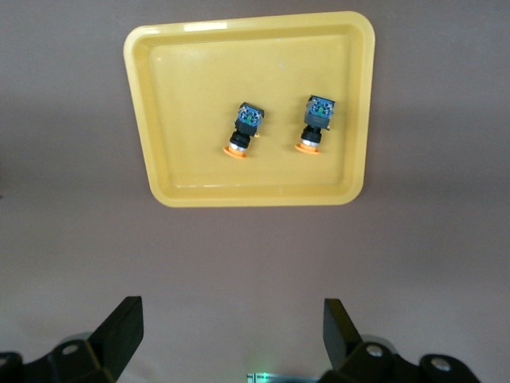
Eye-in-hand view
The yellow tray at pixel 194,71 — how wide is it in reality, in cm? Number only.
33.7
